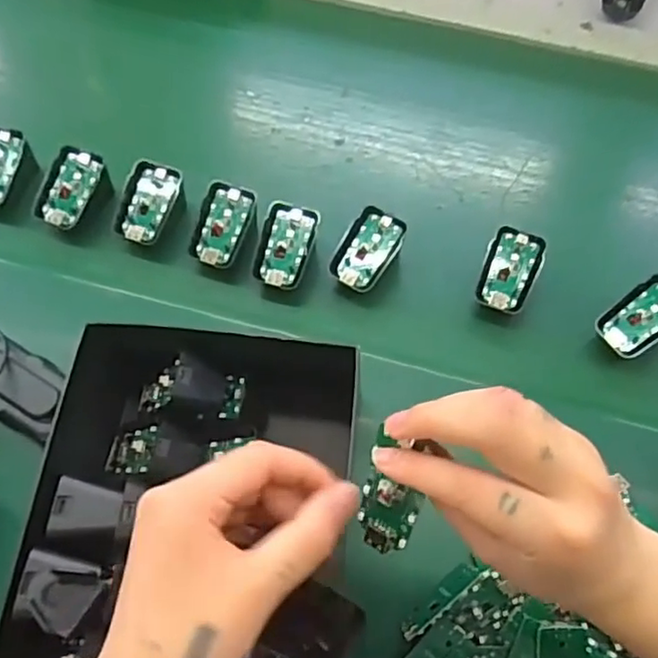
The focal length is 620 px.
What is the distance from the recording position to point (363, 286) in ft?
1.677

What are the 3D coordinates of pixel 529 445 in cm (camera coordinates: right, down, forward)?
(7.7, 4.5, 22.7)

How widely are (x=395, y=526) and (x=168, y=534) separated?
0.333 feet

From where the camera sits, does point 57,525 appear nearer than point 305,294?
Yes

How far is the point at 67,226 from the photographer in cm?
55.6

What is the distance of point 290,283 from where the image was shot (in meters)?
0.517

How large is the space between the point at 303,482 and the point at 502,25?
23.89 inches

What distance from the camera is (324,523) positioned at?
0.841ft

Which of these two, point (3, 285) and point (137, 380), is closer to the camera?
point (137, 380)

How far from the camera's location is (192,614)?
0.776 feet

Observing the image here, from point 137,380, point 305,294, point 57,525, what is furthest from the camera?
point 305,294

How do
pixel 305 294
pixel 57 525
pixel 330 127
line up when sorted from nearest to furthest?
pixel 57 525 < pixel 305 294 < pixel 330 127

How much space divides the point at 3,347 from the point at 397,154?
37.5cm

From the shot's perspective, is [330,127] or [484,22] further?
[484,22]

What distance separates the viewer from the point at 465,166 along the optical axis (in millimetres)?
592

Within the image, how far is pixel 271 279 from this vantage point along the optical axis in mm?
518

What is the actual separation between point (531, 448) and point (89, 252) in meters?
0.450

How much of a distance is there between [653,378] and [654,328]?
5.9cm

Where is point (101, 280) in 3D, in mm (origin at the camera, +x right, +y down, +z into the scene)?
(-190, -38, 551)

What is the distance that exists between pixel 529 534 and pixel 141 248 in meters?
0.427

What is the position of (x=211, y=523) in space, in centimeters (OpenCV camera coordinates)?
(-4.7, 8.0, 25.1)

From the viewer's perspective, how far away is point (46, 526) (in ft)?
1.223

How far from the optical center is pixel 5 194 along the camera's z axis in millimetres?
574
